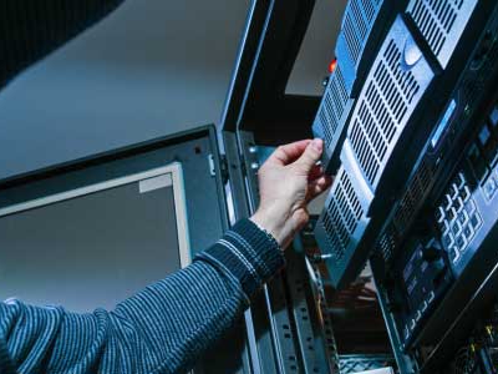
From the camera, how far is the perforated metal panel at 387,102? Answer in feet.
4.9
